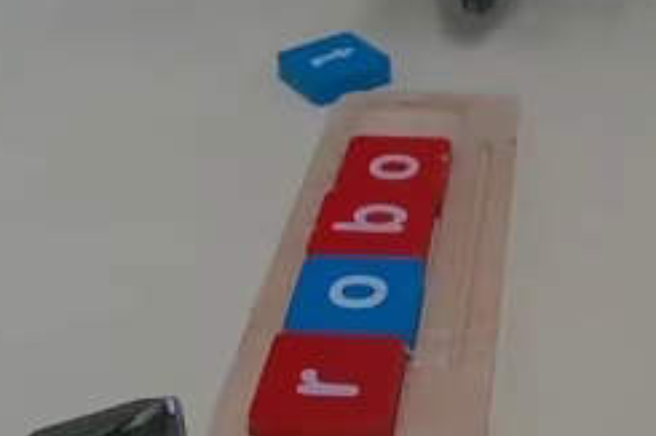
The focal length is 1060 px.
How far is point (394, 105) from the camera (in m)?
0.307
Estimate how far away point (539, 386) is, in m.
0.226
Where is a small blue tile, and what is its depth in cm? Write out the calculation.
Pixel: (349, 295)
Edge pixels: (297, 289), (422, 304)
Apparent size = sqrt((422 - 297)^2 + (304 - 289)^2) = 126 px
Actual size ≈ 2.8 cm
Distance from the camera = focal length * actual size / apparent size = 1060 * 2.8 / 126 = 23.6 cm
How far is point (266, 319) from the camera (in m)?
0.235
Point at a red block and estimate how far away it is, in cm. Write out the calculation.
Pixel: (330, 389)
Edge pixels: (259, 386), (401, 393)
Apparent size = sqrt((401 - 259)^2 + (393 - 386)^2) = 142 px
Actual size ≈ 2.9 cm
Distance from the camera = focal length * actual size / apparent size = 1060 * 2.9 / 142 = 21.6 cm
